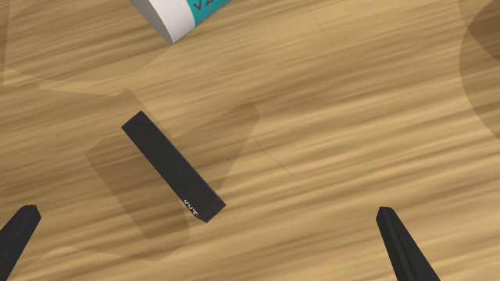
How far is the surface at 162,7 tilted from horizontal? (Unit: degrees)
70
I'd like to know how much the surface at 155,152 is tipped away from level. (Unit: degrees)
0
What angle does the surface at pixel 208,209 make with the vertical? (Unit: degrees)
1
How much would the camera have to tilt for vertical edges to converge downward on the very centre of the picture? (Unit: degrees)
22
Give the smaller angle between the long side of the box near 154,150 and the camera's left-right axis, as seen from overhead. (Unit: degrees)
48
